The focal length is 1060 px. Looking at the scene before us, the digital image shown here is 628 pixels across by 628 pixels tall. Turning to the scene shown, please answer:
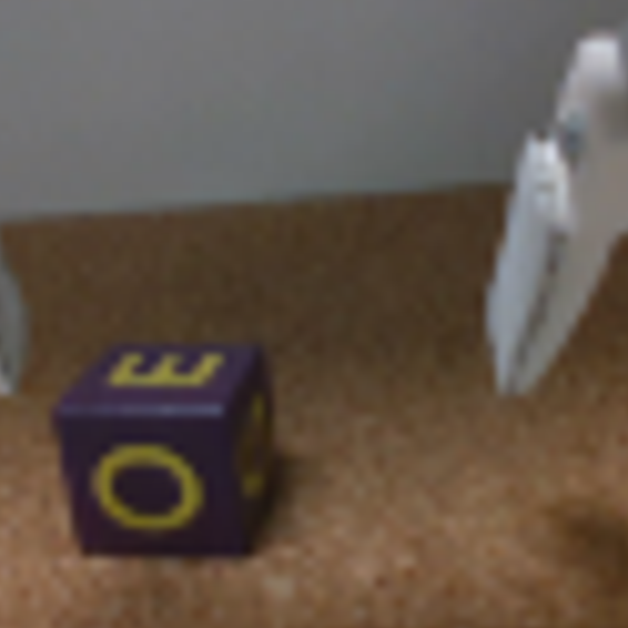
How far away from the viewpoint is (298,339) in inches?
12.58

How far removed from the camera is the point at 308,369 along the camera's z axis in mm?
298

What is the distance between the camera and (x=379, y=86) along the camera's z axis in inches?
19.07

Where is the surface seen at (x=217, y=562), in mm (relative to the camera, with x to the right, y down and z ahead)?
(-19, 50, 211)

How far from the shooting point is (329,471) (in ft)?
0.794

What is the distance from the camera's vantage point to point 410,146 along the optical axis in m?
0.493

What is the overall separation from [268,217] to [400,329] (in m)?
0.145

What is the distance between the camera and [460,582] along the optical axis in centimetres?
19.9

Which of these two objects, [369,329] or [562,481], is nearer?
[562,481]

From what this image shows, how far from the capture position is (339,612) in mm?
193

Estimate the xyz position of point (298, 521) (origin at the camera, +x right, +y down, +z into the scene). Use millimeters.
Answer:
(-3, 44, 223)

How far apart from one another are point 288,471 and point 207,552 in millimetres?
38

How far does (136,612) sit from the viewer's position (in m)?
0.198

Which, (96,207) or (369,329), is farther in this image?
(96,207)

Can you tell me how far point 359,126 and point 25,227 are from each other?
0.515 ft

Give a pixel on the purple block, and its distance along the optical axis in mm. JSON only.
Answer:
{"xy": [167, 450], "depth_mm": 203}

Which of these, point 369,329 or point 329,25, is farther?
point 329,25

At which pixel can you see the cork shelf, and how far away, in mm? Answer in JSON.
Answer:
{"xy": [420, 491], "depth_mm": 231}

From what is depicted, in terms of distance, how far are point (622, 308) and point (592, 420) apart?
2.95 inches
